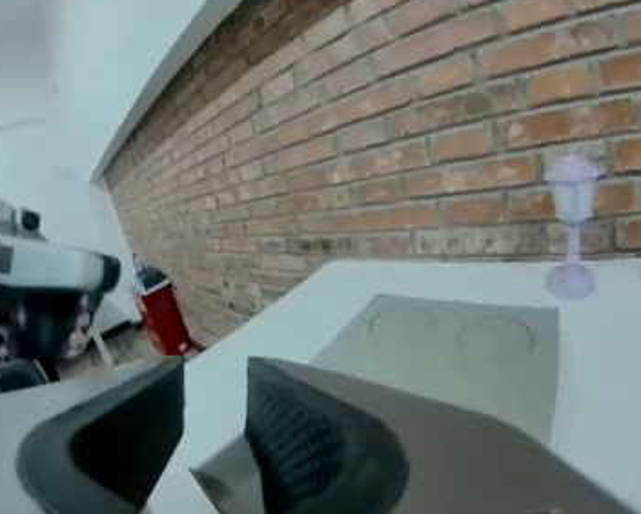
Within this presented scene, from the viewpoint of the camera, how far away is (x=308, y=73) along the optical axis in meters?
0.531

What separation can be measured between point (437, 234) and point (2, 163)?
2657 mm

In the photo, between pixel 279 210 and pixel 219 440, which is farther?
pixel 279 210

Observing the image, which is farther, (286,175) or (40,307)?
(286,175)

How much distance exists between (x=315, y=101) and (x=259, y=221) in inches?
15.77

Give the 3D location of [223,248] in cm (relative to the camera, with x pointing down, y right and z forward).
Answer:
(-2.5, -36.5, 100.8)

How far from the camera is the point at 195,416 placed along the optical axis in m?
0.314

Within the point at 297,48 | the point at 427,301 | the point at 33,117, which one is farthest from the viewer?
the point at 33,117

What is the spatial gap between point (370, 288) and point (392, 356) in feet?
0.822

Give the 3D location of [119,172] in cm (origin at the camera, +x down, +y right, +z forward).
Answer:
(-54.7, -130.5, 142.4)

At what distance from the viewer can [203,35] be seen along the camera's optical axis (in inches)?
21.09

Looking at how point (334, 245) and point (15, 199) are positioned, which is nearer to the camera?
point (334, 245)

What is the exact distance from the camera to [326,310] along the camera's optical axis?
0.513 m

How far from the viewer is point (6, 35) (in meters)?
0.803

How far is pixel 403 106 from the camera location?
18.72 inches

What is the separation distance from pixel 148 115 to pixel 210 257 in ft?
2.356

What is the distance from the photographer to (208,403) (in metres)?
0.336

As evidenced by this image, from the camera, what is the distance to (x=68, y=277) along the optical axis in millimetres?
105

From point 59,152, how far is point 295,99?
218.9 centimetres

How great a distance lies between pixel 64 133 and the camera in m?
1.412

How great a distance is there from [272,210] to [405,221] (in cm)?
37.0

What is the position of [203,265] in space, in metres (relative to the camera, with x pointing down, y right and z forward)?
(0.048, -0.515, 1.160)

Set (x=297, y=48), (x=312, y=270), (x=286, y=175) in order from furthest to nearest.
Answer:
1. (x=312, y=270)
2. (x=286, y=175)
3. (x=297, y=48)
